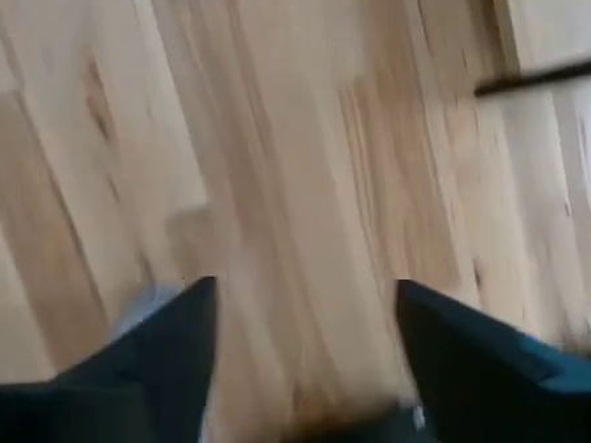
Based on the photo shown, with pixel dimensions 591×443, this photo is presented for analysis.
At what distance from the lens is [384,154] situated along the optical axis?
0.307m

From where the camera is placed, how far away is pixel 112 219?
0.279 meters

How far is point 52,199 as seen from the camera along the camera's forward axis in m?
0.271

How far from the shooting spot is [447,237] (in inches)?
12.71

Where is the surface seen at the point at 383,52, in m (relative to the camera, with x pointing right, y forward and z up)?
(0.061, 0.299, 0.118)

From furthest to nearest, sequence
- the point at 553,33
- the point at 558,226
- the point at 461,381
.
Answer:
the point at 558,226 → the point at 553,33 → the point at 461,381

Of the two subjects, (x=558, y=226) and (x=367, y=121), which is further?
(x=558, y=226)

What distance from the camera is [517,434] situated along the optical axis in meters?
0.063

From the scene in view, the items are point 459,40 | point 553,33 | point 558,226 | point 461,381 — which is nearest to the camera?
point 461,381

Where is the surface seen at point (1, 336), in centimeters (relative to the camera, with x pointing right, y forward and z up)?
(-19.5, 27.4, -7.7)

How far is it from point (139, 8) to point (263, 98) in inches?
3.80

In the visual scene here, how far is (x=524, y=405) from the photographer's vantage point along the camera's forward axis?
0.203 ft

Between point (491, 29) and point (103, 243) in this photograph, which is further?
point (491, 29)

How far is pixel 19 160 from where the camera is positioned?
264mm

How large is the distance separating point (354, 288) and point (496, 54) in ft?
0.651

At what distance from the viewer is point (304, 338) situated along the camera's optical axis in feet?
1.019

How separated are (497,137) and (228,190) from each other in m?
0.202

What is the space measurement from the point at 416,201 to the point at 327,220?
6.7 centimetres

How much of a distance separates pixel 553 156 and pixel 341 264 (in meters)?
0.184

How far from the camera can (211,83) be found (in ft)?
0.921

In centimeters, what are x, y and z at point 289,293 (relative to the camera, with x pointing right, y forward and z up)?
(-0.5, 30.5, -5.1)

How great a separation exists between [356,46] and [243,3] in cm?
8.2

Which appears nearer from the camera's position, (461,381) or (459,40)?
(461,381)
